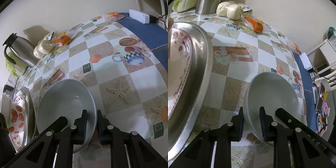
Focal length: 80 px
depth from camera for the tray near (30, 103)
(in cm) Round it. Spell it out.
Sixteen centimetres.
Figure out whether the spot at pixel (57, 102) or the spot at pixel (125, 97) is nearer the camera.
The spot at pixel (125, 97).
what is distance of the spot at pixel (121, 123) to the camera
(in cm) Round it. Spell it out.
Ten centimetres.
Distance of the spot at pixel (34, 50) from the lens (cm)? Round it. Spell it out.
Thirty-four centimetres.
